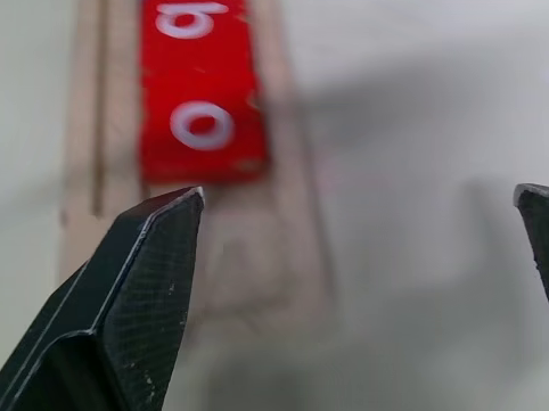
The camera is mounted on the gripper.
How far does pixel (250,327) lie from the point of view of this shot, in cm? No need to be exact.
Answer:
The camera is 11 cm from pixel (250,327).
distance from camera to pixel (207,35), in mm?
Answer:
I'd estimate 131 mm.
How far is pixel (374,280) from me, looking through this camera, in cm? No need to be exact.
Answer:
Pixel (374,280) sits about 11 cm away.
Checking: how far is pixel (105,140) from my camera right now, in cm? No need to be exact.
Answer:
Looks like 12 cm.
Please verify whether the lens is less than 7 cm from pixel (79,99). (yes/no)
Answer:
No.
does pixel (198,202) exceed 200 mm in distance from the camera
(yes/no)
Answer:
No.
